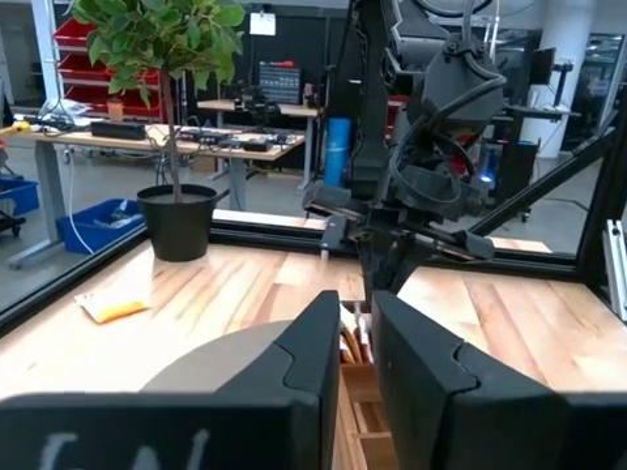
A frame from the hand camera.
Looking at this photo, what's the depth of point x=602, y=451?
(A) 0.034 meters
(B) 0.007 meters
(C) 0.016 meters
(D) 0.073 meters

A

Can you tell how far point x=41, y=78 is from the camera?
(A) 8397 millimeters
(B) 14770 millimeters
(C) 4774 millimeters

C

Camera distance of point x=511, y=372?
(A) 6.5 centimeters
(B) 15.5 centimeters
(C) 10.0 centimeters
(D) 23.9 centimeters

A

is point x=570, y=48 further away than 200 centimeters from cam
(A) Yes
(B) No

A

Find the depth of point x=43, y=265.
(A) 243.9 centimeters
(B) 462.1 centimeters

A

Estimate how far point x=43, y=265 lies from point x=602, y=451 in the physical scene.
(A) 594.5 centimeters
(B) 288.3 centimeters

B

